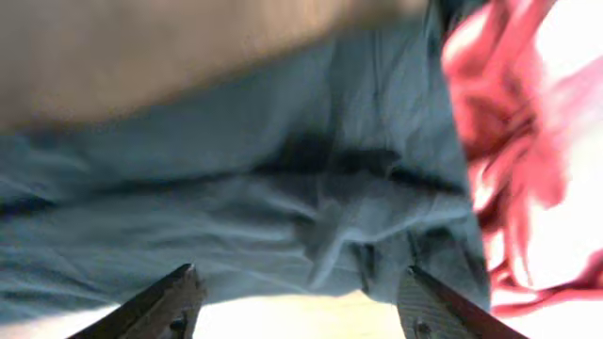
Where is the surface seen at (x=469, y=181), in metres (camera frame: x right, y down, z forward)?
(0.095, 0.007, 0.169)

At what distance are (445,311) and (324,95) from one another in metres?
0.140

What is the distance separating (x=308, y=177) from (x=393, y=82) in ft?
0.247

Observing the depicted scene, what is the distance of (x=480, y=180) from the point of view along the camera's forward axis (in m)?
0.168

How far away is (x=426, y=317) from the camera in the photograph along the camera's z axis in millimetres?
76

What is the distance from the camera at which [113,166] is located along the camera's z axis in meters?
0.236

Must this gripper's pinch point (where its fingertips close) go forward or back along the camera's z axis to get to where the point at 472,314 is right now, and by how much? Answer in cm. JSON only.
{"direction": "back", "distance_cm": 3.2}

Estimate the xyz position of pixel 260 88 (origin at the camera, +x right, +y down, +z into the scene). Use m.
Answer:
(-0.024, -0.051, 0.194)

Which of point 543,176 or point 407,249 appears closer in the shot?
point 543,176

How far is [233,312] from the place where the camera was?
0.249 meters

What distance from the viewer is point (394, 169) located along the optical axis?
181 millimetres

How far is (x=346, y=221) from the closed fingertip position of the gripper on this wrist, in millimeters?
91

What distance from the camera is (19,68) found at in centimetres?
23.1

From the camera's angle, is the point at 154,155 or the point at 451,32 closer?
the point at 451,32

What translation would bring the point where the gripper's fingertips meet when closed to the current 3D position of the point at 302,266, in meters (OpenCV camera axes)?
(0.003, 0.032, 0.114)

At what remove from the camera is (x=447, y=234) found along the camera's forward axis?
18.0cm

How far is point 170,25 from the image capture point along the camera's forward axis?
19.6 cm

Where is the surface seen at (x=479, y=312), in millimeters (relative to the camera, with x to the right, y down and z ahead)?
(38, 30, 64)

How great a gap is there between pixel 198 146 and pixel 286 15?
104 mm

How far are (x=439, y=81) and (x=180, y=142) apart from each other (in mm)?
172

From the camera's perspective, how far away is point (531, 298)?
7.26 inches

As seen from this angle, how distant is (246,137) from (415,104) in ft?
0.352

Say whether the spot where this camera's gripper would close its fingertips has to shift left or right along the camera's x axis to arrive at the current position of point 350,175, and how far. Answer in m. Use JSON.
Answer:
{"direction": "right", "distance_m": 0.031}

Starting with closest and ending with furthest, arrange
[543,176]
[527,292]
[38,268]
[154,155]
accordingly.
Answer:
1. [543,176]
2. [527,292]
3. [154,155]
4. [38,268]

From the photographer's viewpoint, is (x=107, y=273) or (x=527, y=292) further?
(x=107, y=273)

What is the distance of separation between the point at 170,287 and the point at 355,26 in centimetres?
16.0

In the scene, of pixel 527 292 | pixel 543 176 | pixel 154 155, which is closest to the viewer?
pixel 543 176
